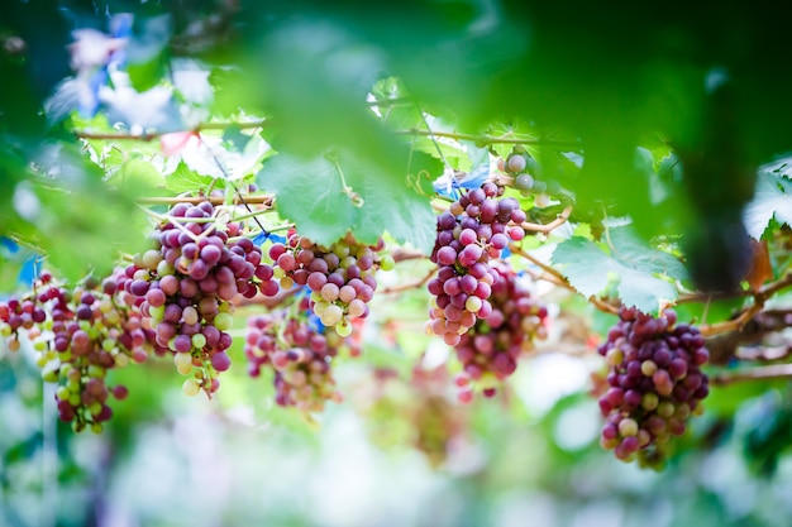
1. narrower than 0.06 m, the grape bunch located at (196, 290)?
No.
2. how far between the green grape leaf located at (348, 200) and the vine branch located at (160, 134)
Give it in meters. Leave out the unit.
0.21
3. What's the distance to the grape bunch located at (196, 290) from the camera position in meters? Leave out the unit.
0.98
4. Width across the blue ribbon on vine located at (462, 182), please. Give it in meters. Leave out the unit.
0.02
5. longest dimension the green grape leaf located at (348, 200)
Give it in meters. Leave out the unit.
0.17
